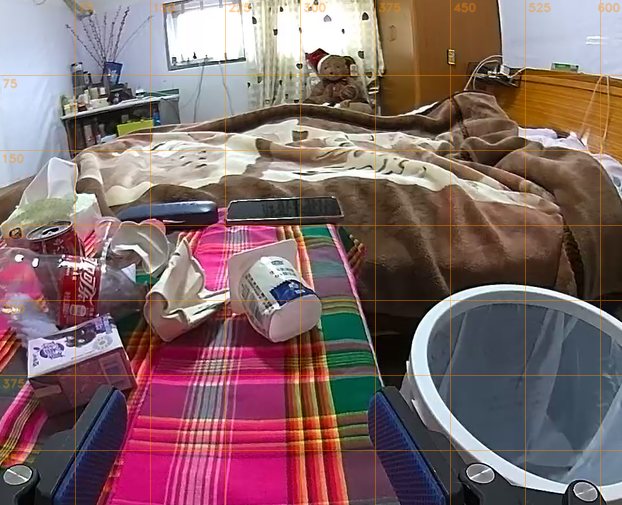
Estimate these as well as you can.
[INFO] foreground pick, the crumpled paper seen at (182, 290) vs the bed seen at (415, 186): crumpled paper
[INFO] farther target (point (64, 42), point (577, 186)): point (64, 42)
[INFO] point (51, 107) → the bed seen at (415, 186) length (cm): 234.5
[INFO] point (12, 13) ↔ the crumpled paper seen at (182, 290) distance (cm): 239.9
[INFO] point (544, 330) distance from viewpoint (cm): 34.7
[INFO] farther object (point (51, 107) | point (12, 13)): point (51, 107)
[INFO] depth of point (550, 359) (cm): 34.6
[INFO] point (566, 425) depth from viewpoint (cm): 33.0
